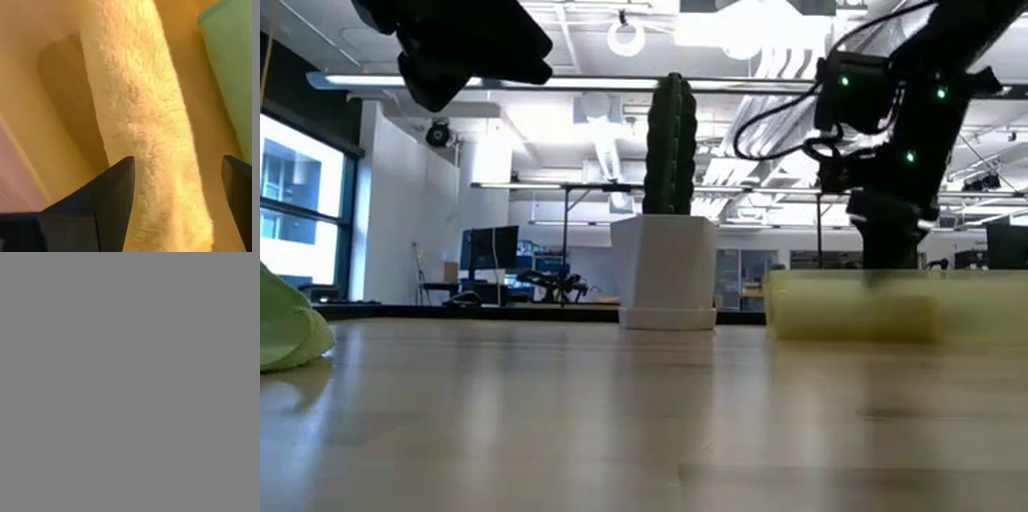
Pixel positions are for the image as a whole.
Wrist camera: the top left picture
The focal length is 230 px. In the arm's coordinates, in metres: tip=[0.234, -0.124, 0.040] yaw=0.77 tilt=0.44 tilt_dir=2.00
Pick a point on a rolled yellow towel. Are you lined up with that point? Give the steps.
Rolled yellow towel: at (142, 119)
Going straight down, the gripper lands at: (173, 163)
Error right in the image ≈ -0.017 m
Error up in the image ≈ 0.022 m
Image right, in the arm's axes = (cos(yaw), sin(yaw)) = (cos(0.77), sin(0.77)) = (0.718, 0.696)
Image up, in the arm's axes = (-sin(yaw), cos(yaw)) = (-0.696, 0.718)
Move = error right × image right + error up × image up = -0.017 × (0.718, 0.696) + 0.022 × (-0.696, 0.718) = (-0.028, 0.004) m
Goal = tip + move = (0.234, -0.124) + (-0.028, 0.004) = (0.206, -0.120) m
Length of the move = √((-0.028)² + 0.004²) = 0.028 m
Lined up (within 0.02 m)? 0.028 ≥ 0.02, so no
